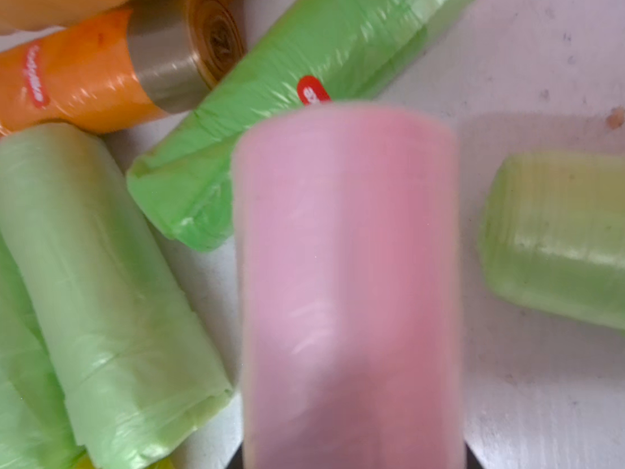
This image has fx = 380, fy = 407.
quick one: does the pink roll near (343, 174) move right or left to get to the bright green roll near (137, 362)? left
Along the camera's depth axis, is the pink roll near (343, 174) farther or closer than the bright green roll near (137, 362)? closer
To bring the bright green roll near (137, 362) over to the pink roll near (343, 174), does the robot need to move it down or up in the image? up
